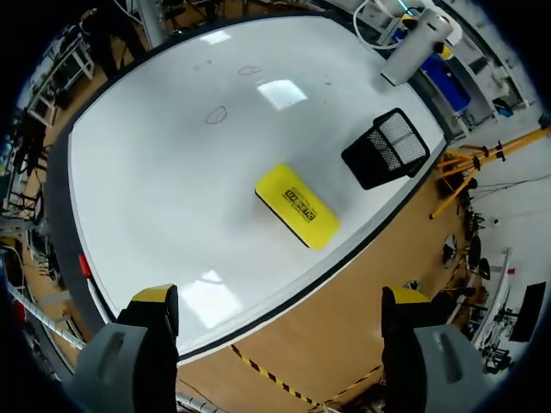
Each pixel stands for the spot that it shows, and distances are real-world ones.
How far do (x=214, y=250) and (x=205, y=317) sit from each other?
0.328 feet

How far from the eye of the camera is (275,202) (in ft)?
0.69

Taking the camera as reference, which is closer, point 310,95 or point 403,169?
point 403,169

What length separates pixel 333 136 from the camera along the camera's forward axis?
263 mm

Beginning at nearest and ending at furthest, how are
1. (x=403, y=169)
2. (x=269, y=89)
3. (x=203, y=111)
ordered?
(x=403, y=169)
(x=203, y=111)
(x=269, y=89)

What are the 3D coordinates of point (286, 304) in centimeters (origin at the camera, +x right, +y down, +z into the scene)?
(0.8, 12.9, 22.7)

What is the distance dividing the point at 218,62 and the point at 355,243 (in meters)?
0.41

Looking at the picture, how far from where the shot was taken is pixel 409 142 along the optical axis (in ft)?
0.64

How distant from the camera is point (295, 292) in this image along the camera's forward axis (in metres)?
0.23

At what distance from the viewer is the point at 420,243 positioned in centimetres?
116.8

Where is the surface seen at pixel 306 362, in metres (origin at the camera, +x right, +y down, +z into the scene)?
(0.189, 1.072, 0.937)

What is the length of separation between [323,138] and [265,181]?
0.406 ft

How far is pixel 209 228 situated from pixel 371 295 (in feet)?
4.10

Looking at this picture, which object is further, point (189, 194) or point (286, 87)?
point (286, 87)

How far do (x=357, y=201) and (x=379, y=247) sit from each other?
105.8cm

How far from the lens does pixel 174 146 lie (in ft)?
0.74

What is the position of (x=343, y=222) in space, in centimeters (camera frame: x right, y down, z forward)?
(9.1, 1.7, 24.8)

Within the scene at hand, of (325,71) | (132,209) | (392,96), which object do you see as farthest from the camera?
(392,96)

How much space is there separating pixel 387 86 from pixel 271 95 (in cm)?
31.0

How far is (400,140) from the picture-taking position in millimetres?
206

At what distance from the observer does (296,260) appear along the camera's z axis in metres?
0.23

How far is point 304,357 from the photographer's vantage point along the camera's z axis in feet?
3.09

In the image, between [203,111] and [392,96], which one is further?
[392,96]
